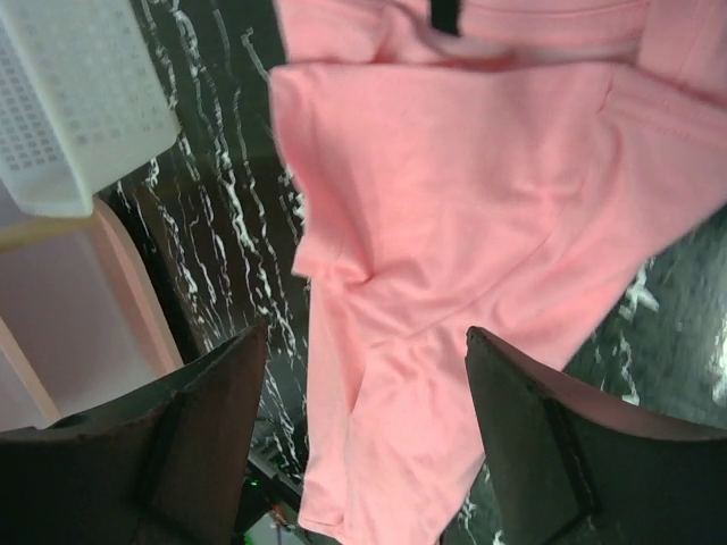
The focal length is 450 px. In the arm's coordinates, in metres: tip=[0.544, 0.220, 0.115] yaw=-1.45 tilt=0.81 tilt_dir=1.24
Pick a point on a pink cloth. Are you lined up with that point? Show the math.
Pink cloth: at (478, 193)
Spot straight below the gripper: (507, 236)
Offset right in the picture ≈ -0.017 m
Offset up in the picture ≈ 0.018 m
Picture right, in the arm's axes = (cos(yaw), sin(yaw)) = (cos(-1.45), sin(-1.45)) = (0.121, -0.993)
Picture up, in the arm's axes = (-sin(yaw), cos(yaw)) = (0.993, 0.121)
Move = offset right · picture right + offset up · picture up = -0.017 · (0.121, -0.993) + 0.018 · (0.993, 0.121) = (0.016, 0.019) m
New position = tip + move = (0.544, 0.220) + (0.016, 0.019) = (0.560, 0.239) m
Distance to move = √(0.016² + 0.019²) = 0.025 m
Lined up (within 0.02 m)? 0.025 ≥ 0.02, so no
